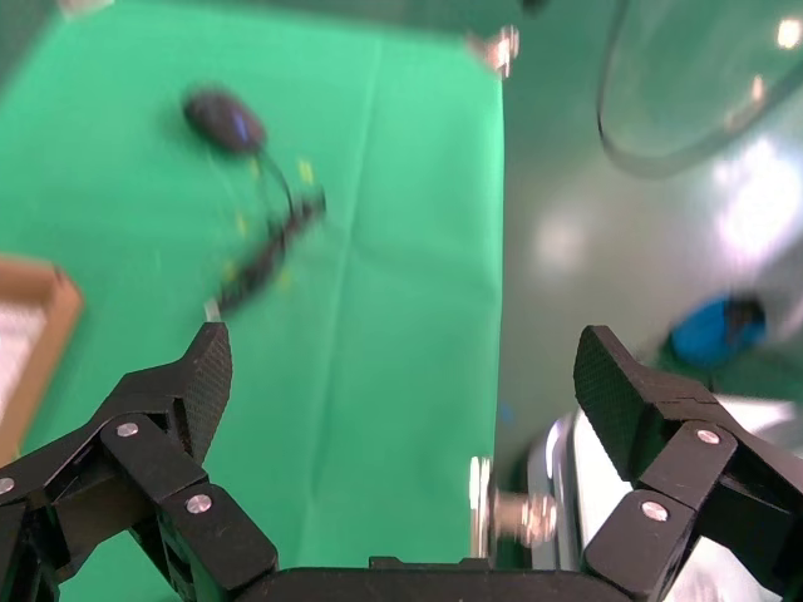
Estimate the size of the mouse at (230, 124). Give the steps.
Real size: about 10.2 cm
Edge pixels: (190, 96), (262, 147)
Size in the image = sqrt((262 - 190)^2 + (147 - 96)^2) = 88 px
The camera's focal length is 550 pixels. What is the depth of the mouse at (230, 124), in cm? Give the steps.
Distance from the camera = focal length * real size / size in the image = 550 * 10.2 / 88 = 63.8 cm
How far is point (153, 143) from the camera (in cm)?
60.9
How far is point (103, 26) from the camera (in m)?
0.70
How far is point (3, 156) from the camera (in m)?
0.58
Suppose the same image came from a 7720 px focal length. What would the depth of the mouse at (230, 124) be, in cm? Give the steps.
Distance from the camera = focal length * real size / size in the image = 7720 * 10.2 / 88 = 894.8 cm
